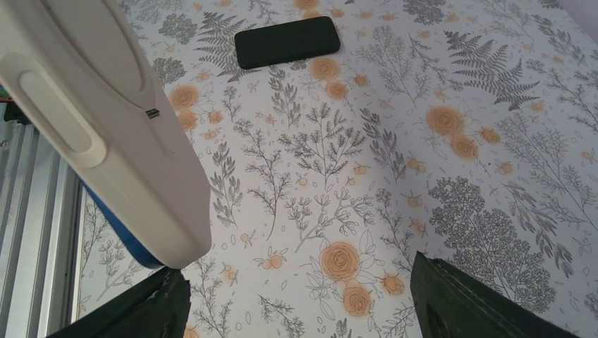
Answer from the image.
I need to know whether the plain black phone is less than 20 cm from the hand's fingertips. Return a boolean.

false

